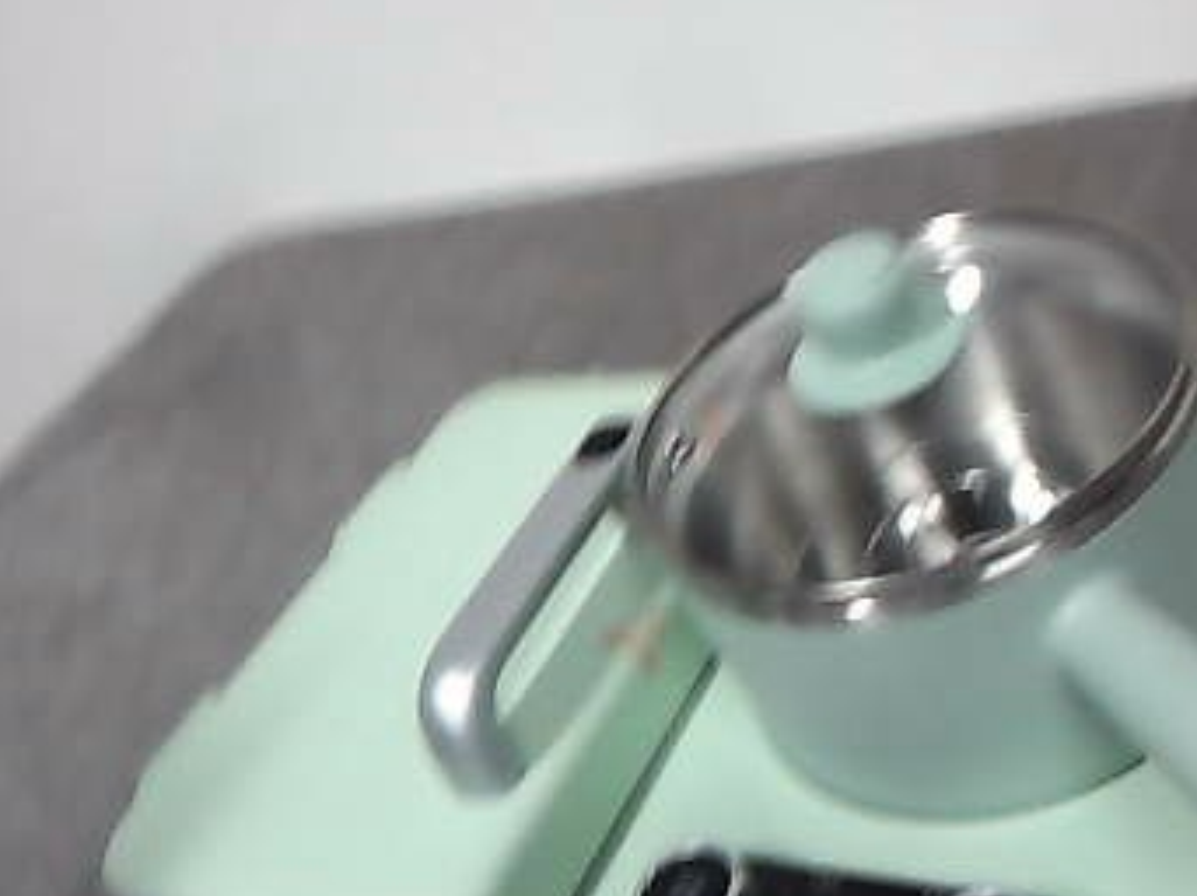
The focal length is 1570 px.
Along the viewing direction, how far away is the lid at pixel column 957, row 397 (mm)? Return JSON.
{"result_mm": 429}
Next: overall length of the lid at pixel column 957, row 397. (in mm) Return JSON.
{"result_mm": 149}
